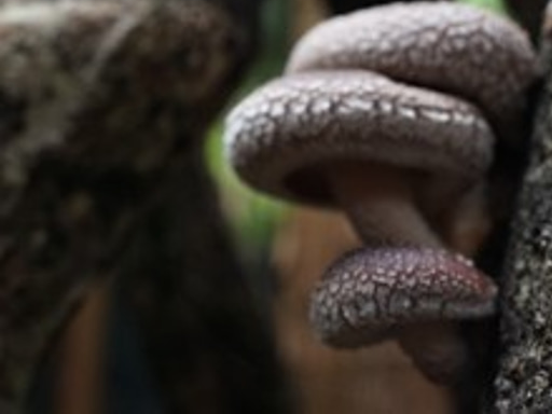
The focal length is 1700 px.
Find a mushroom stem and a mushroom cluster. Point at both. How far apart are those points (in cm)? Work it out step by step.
Mushroom stem: pixel (380, 204), depth ≈ 37.9 cm
Mushroom cluster: pixel (392, 164), depth ≈ 37.8 cm
Difference in the image plane ≈ 0.9 cm
Depth difference = 37.9 - 37.8 = 0.1 cm
Distance = √(difference in the image plane² + depth difference²) = √(0.9² + 0.1²) = 0.9 cm
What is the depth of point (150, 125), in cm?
46.6
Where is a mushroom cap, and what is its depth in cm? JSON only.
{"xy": [349, 130], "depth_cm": 35.6}
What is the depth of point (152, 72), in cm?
46.3
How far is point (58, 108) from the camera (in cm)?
45.1
